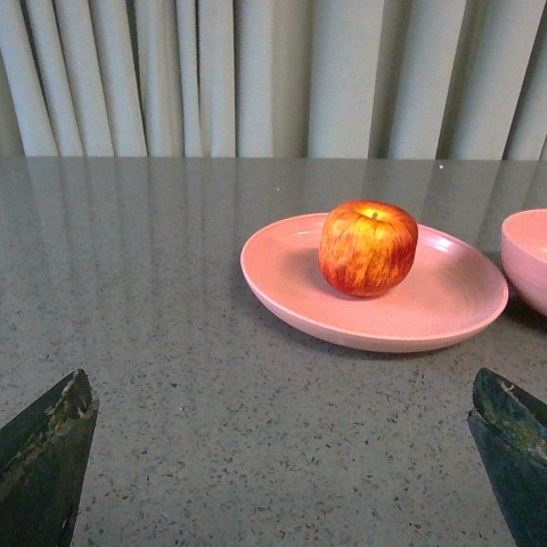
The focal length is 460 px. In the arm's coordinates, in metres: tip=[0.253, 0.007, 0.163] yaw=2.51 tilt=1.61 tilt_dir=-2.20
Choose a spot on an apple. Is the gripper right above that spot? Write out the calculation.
Apple: pixel (366, 253)
Spot straight below the gripper: below the image
Gap right in the image ≈ 0.083 m
Gap up in the image ≈ 0.202 m
Image right, in the arm's axes = (cos(yaw), sin(yaw)) = (cos(2.51), sin(2.51)) = (-0.807, 0.590)
Image up, in the arm's axes = (-sin(yaw), cos(yaw)) = (-0.590, -0.807)
Move = gap right × image right + gap up × image up = 0.083 × (-0.807, 0.590) + 0.202 × (-0.590, -0.807) = (-0.186, -0.114) m
Goal = tip + move = (0.253, 0.007) + (-0.186, -0.114) = (0.067, -0.107) m
Distance to move = √((-0.186)² + (-0.114)²) = 0.218 m
Lined up (within 0.02 m)? 0.218 ≥ 0.02, so no
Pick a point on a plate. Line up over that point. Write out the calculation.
Plate: pixel (452, 293)
Spot straight below the gripper: below the image
Gap right in the image ≈ 0.162 m
Gap up in the image ≈ 0.221 m
Image right, in the arm's axes = (cos(yaw), sin(yaw)) = (cos(2.51), sin(2.51)) = (-0.807, 0.590)
Image up, in the arm's axes = (-sin(yaw), cos(yaw)) = (-0.590, -0.807)
Move = gap right × image right + gap up × image up = 0.162 × (-0.807, 0.590) + 0.221 × (-0.590, -0.807) = (-0.261, -0.083) m
Goal = tip + move = (0.253, 0.007) + (-0.261, -0.083) = (-0.008, -0.076) m
Distance to move = √((-0.261)² + (-0.083)²) = 0.274 m
Lined up before moving (within 0.02 m)? 0.274 ≥ 0.02, so no
